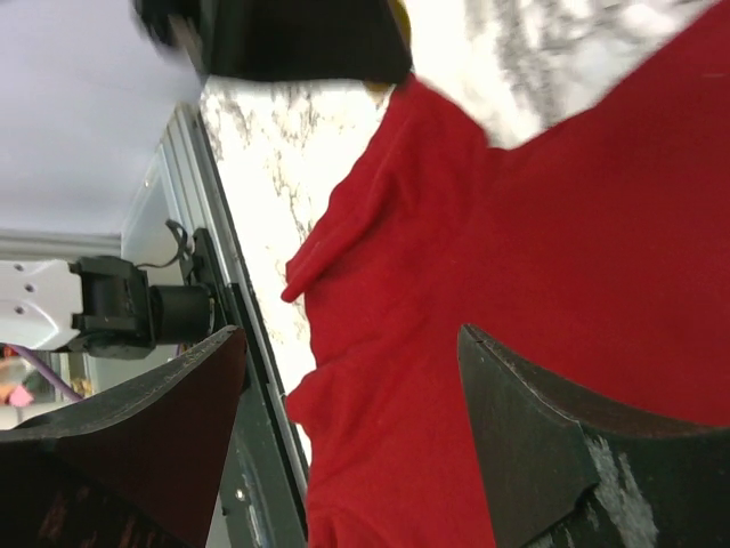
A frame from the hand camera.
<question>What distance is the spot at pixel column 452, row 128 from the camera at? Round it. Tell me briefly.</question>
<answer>From the lens, the spot at pixel column 452, row 128 is about 11 inches away.</answer>
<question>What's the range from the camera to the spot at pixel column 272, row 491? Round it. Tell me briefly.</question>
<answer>The spot at pixel column 272, row 491 appears at a camera distance of 16 inches.</answer>
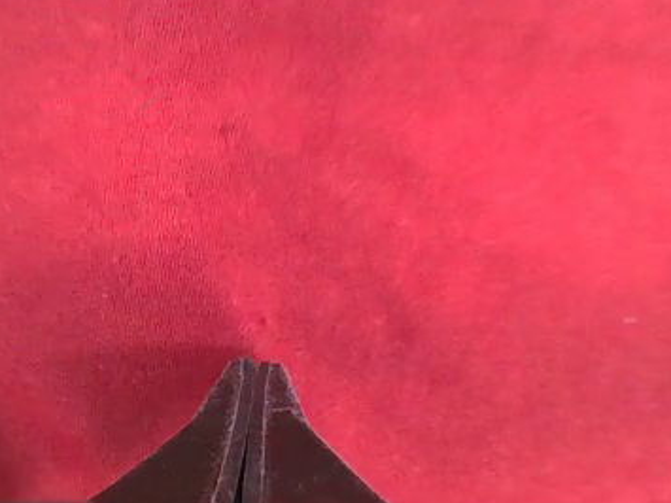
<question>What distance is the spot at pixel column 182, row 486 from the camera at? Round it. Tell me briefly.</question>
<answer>From the lens, the spot at pixel column 182, row 486 is about 3 inches away.</answer>
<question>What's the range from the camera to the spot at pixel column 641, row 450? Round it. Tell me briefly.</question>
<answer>The spot at pixel column 641, row 450 appears at a camera distance of 8 inches.</answer>
